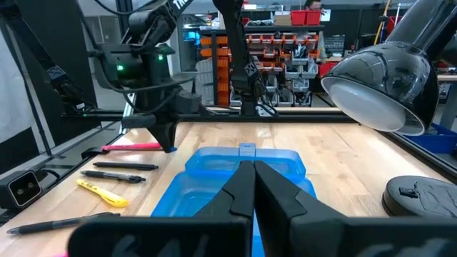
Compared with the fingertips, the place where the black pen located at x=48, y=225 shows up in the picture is lower.
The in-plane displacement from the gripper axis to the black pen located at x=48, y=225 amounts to 27.0 centimeters left and 18.9 centimeters down.
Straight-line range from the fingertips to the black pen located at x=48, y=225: 36.8 centimeters.
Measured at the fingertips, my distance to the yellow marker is 35.5 centimeters.
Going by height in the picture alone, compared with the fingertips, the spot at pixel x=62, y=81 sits higher.
